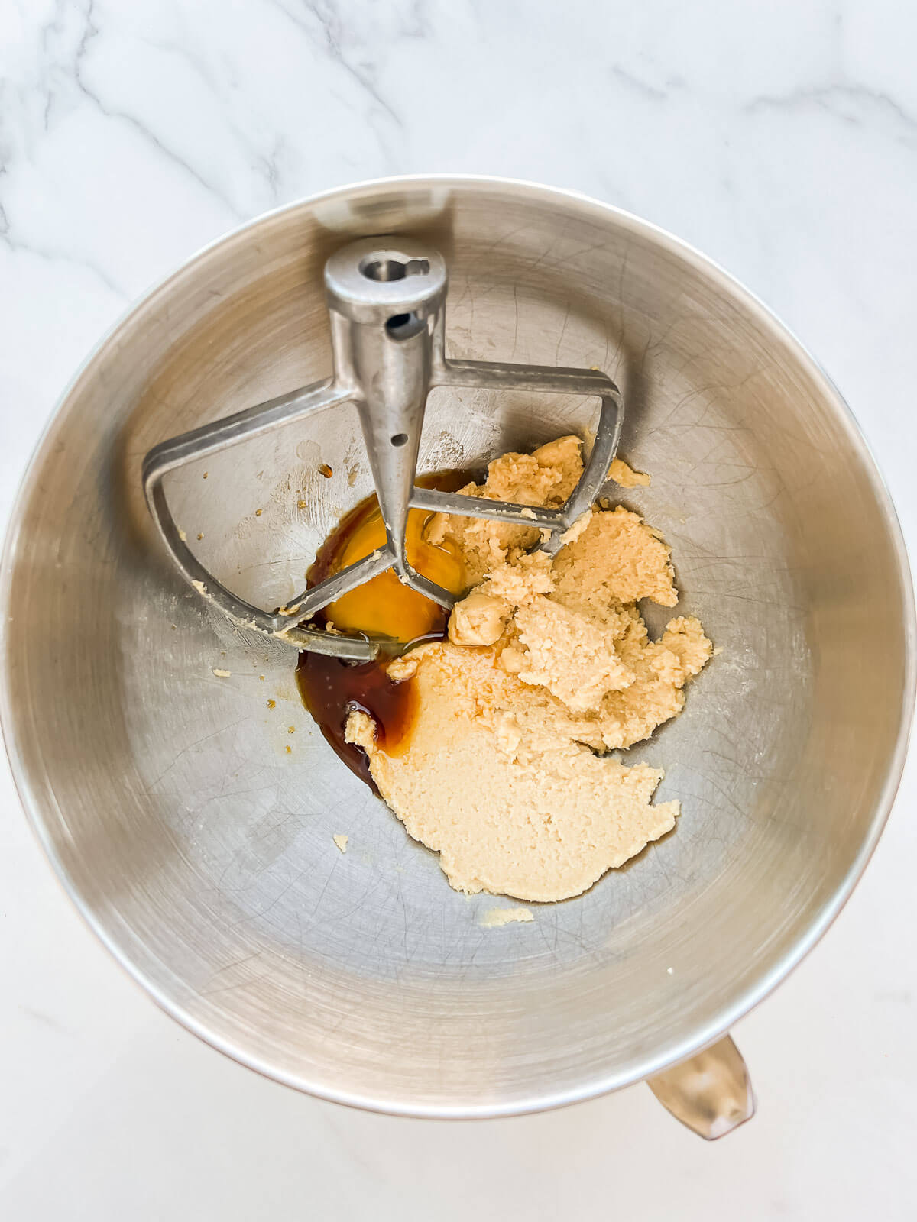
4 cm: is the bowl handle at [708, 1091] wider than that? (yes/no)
No
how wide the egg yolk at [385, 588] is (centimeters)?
Approximately 3.8 cm
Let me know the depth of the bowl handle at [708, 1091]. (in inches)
Approximately 9.5 in
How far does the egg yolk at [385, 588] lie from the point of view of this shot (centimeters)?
Approximately 26.9 cm
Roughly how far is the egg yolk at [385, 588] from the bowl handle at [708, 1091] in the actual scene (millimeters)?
Approximately 151 mm
